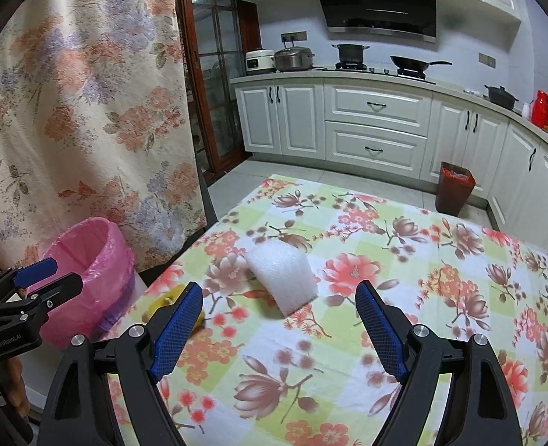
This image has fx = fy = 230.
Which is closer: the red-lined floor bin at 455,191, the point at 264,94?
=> The red-lined floor bin at 455,191.
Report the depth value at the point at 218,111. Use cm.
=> 185.5 centimetres.
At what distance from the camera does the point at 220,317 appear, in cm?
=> 25.2 centimetres.
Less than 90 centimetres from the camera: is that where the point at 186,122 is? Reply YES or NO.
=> YES.
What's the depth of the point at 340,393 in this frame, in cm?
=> 16.6 centimetres.
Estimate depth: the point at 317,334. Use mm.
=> 221 millimetres.
